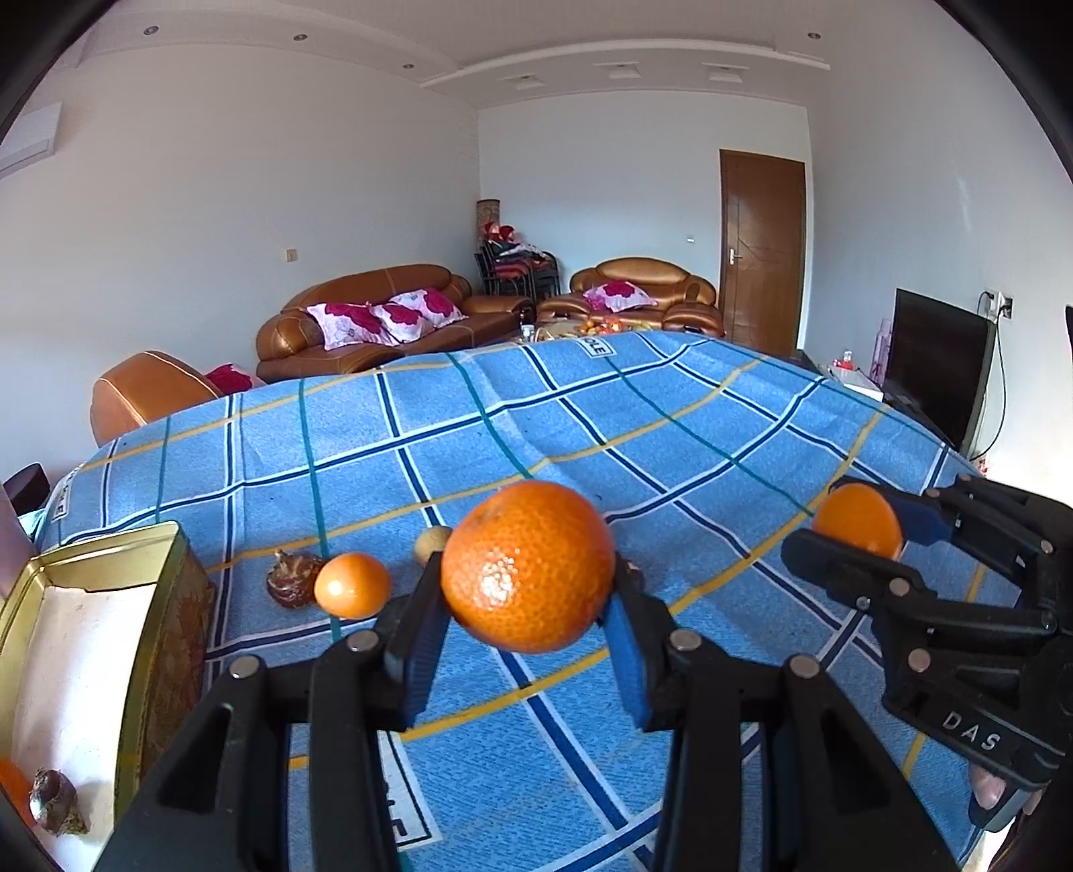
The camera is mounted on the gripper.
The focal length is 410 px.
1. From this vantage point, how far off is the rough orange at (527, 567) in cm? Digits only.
8.8
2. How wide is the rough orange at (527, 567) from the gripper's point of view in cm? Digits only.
4.0
